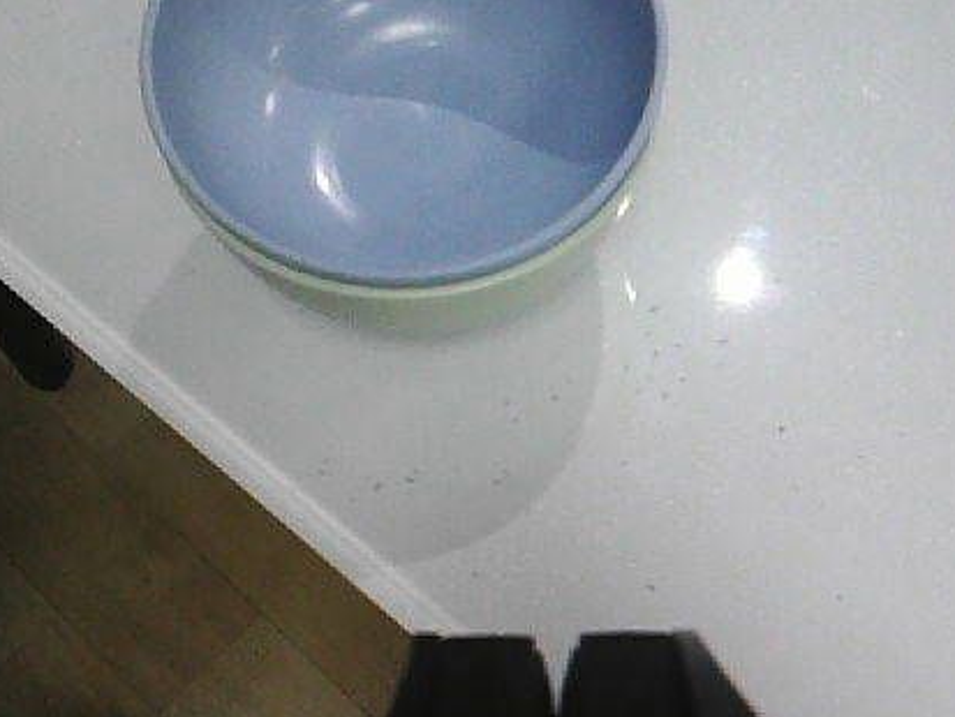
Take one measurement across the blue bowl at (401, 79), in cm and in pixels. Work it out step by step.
Physical size ≈ 13.3 cm
Edge pixels: (144, 86), (657, 86)
Size in the image = 657 − 144 = 513 px
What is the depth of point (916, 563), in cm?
31.5
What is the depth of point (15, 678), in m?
1.080
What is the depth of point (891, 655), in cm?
30.4
